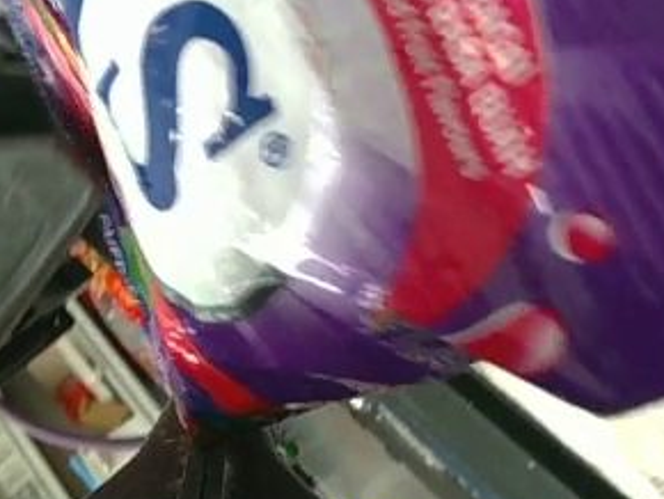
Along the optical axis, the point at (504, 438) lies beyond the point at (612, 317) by 18.5 centimeters.
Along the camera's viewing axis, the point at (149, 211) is 9.9 centimeters out.
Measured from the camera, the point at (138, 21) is 8.8 centimeters away.
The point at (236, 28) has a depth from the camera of 8.1 centimeters.
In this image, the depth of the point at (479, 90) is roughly 7.0 centimeters.
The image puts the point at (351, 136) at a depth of 7.9 centimeters.
